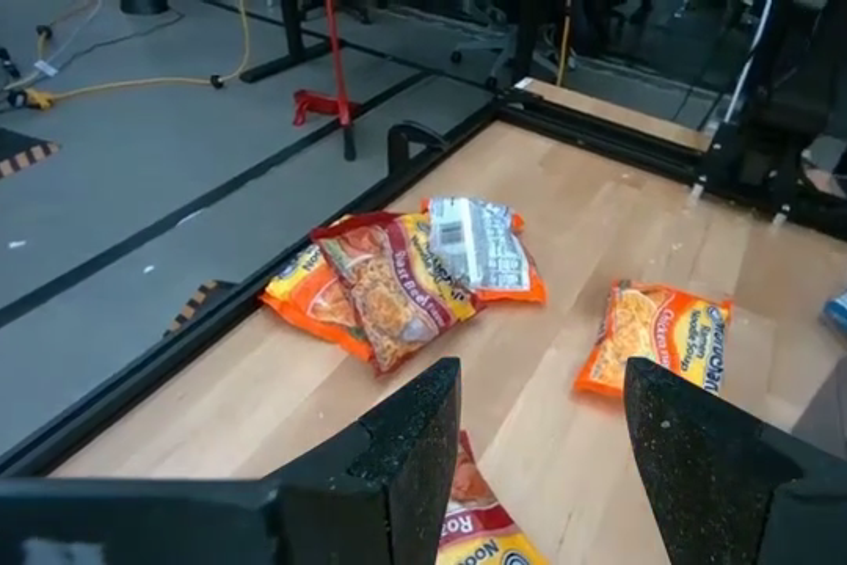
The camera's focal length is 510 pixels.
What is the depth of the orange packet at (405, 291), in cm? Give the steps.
Real size: about 12.5 cm
Edge pixels: (368, 214), (430, 341)
Apparent size = sqrt((430 - 368)^2 + (341 - 214)^2) = 141 px
Distance from the camera = focal length * real size / apparent size = 510 * 12.5 / 141 = 45.2 cm
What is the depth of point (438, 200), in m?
0.542
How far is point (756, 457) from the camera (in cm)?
6.4
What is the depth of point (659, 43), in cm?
355.9
